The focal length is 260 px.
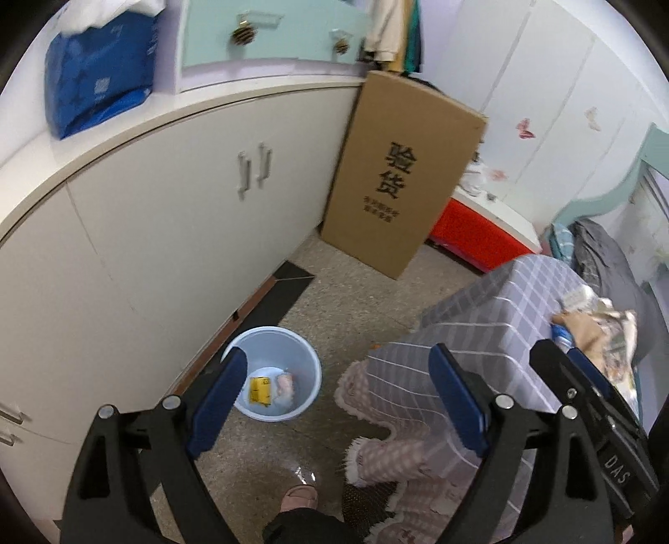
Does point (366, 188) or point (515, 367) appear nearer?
point (515, 367)

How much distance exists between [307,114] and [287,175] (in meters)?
0.190

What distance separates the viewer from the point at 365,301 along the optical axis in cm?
110.4

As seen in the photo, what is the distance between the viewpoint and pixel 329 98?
620 millimetres

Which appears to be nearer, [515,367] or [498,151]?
[515,367]

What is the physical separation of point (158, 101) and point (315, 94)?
1.342 feet

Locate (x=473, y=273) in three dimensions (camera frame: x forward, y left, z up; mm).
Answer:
(1402, -832, 35)

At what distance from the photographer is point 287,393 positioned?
0.748 m

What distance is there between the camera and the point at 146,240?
350mm

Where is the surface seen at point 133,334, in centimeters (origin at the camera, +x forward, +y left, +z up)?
(40.2, 42.2, -11.4)

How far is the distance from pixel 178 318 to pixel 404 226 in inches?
34.61

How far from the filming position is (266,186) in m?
0.630

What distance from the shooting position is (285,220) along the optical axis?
2.811 feet

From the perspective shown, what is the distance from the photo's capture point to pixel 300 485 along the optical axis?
23.86 inches

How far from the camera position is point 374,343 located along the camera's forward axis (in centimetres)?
98.8

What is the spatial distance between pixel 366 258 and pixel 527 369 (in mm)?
1029

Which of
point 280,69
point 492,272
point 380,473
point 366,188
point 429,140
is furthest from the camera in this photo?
point 366,188
